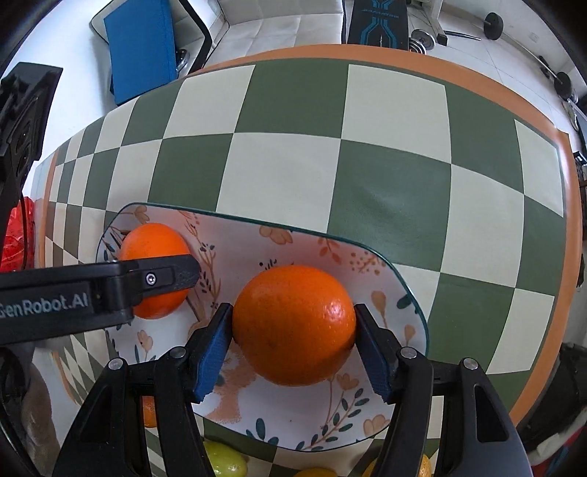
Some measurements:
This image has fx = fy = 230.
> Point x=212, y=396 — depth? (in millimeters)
150mm
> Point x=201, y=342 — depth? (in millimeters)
77mm
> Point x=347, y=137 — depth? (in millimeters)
138mm
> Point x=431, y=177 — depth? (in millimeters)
126mm
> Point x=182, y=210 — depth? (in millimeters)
134mm
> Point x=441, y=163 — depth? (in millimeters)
124mm
